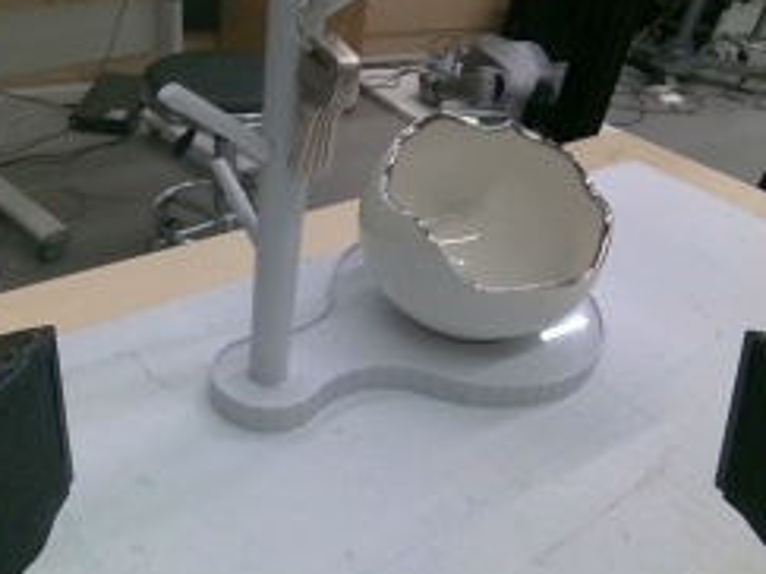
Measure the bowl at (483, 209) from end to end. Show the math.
Actual size ≈ 12.4 cm
Edge pixels: (375, 173), (588, 288)
Apparent size = √((588 − 375)² + (288 − 173)²) = 242 px
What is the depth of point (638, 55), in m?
3.19
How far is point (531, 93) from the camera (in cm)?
231.5
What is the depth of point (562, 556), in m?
0.30
